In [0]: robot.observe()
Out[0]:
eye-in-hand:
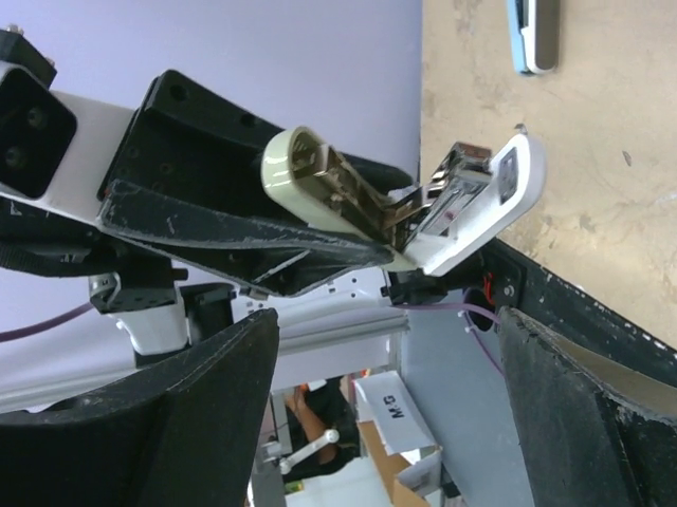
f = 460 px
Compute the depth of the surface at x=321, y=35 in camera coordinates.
Around 28.9 in.
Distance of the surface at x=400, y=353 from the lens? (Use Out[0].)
Around 40.3 in.
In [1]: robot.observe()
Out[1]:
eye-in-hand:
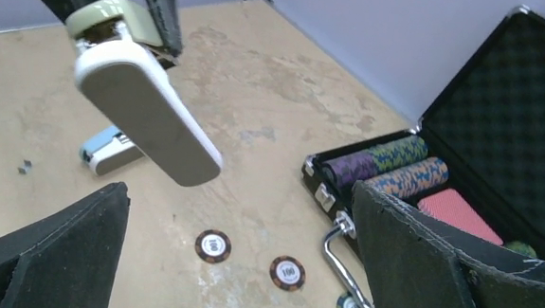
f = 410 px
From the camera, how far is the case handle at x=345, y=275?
Around 18.0 in.
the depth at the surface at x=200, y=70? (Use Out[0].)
Around 28.3 in.
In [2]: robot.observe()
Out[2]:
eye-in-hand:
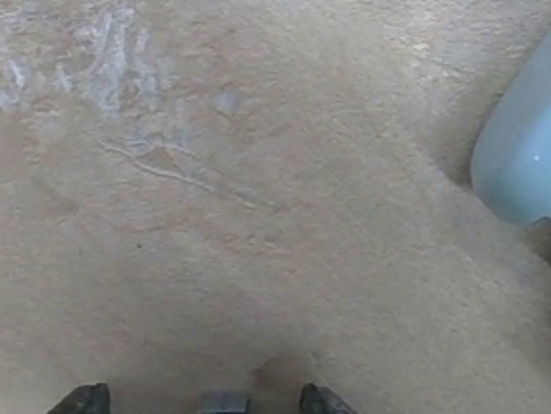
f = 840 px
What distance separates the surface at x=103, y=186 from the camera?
Around 5.6 in.
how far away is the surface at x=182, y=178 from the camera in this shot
Around 5.6 in.
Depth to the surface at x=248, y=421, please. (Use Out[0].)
Around 4.8 in.
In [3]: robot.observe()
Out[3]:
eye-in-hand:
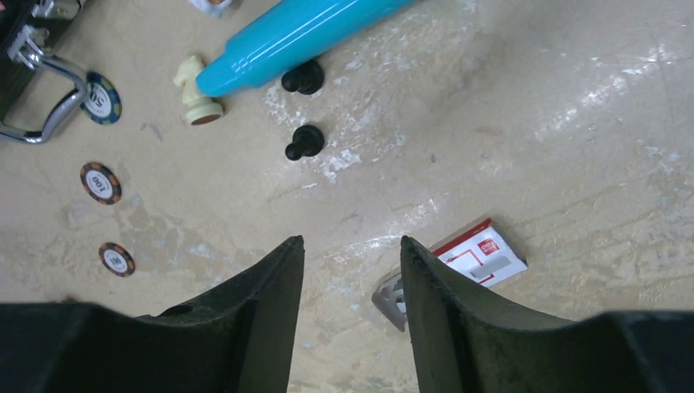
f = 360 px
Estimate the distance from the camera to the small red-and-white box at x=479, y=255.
Around 9.1 in.
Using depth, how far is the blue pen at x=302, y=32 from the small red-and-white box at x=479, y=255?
Around 6.7 in.
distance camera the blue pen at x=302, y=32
Around 7.1 in.
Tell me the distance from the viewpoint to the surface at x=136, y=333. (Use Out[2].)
Around 5.8 in.
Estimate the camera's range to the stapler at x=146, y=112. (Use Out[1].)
Around 6.6 in.
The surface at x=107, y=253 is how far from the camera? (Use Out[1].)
Around 4.9 in.
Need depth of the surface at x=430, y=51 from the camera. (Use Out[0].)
Around 27.4 in.
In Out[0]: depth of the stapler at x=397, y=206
Around 8.1 in.
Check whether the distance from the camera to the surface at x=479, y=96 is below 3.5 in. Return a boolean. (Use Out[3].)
False
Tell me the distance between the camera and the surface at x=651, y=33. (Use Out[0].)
Around 12.9 in.
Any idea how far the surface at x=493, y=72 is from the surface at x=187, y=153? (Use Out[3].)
Around 8.7 in.
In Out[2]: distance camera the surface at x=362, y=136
Around 5.5 in.
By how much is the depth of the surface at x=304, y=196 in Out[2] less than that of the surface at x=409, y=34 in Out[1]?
21.2 in.
